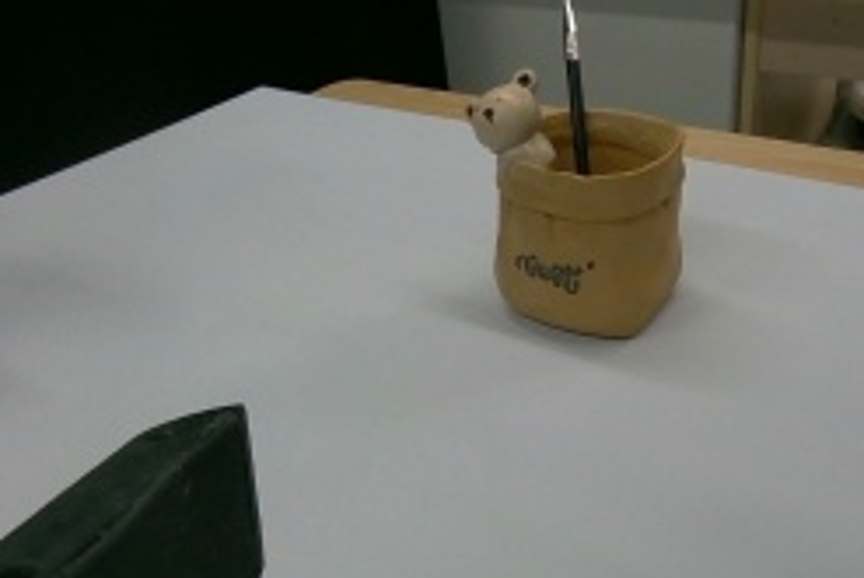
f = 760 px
Operator: If the left half of the photo were blacked out, could you still see the thin paintbrush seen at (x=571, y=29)?
Robot: Yes
Operator: Would rotating the camera to the right push the small tan pot seen at (x=585, y=264) further from the centre of view?
Robot: No
